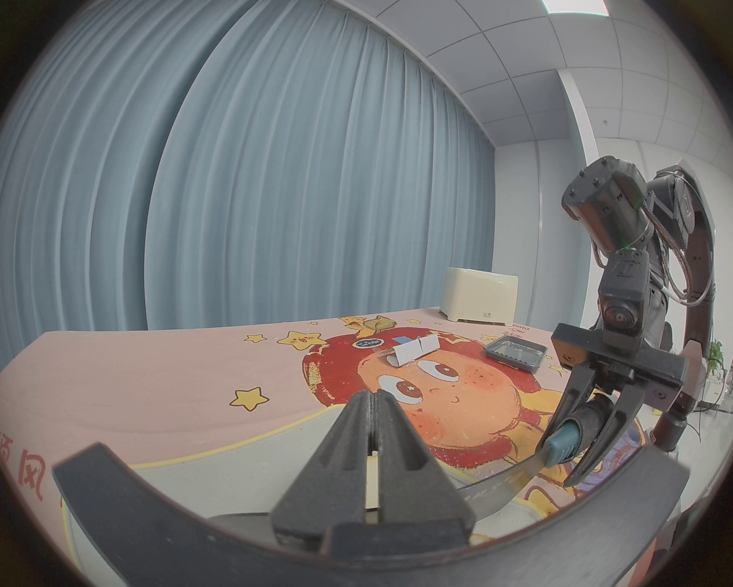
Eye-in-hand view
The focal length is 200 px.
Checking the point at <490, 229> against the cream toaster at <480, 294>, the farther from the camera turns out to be the point at <490, 229>.
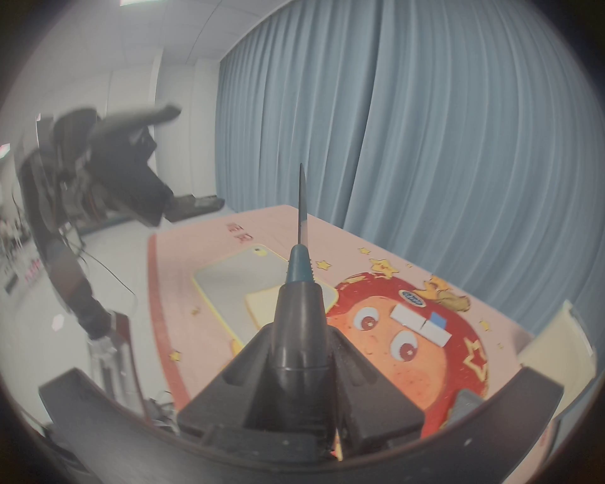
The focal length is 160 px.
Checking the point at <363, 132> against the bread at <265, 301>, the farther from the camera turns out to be the point at <363, 132>.
